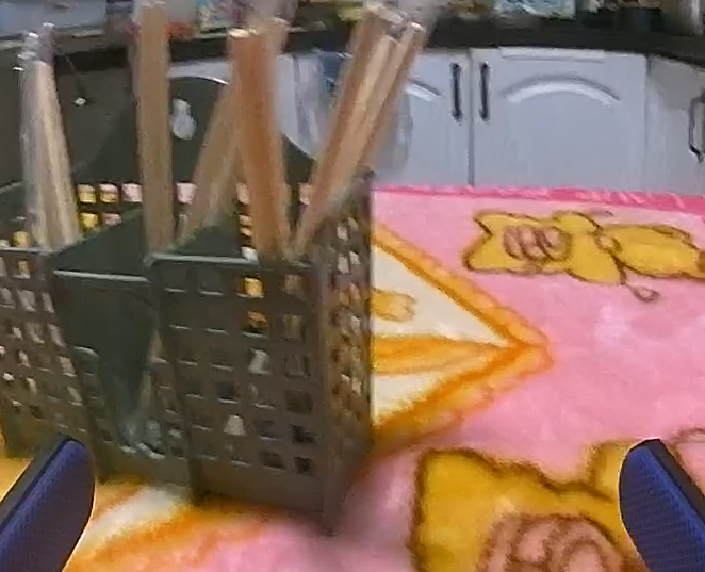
Input: For this image, determine the depth of the spot at (462,271). Answer in metres.
Output: 0.471 m.
Input: For this image, determine the depth of the spot at (71,63). Answer in metres.
Output: 1.542 m.
Input: For this image, determine the depth of the spot at (622,535). Answer in metres.
Output: 0.221 m.
